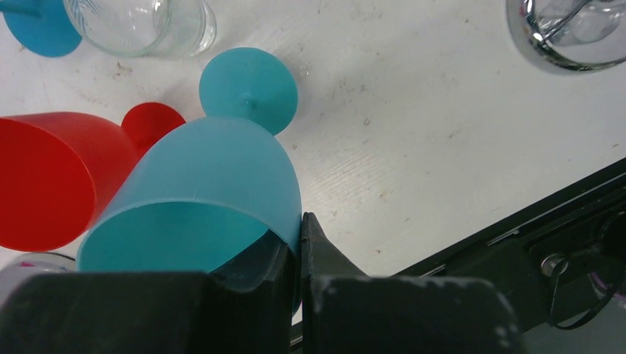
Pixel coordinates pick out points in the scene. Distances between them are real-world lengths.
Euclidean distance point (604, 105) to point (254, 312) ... 0.416 meters.
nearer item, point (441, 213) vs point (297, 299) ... Point (297, 299).
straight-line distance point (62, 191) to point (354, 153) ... 0.247 meters.
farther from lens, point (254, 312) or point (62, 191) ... Point (62, 191).
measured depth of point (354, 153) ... 0.337 meters.
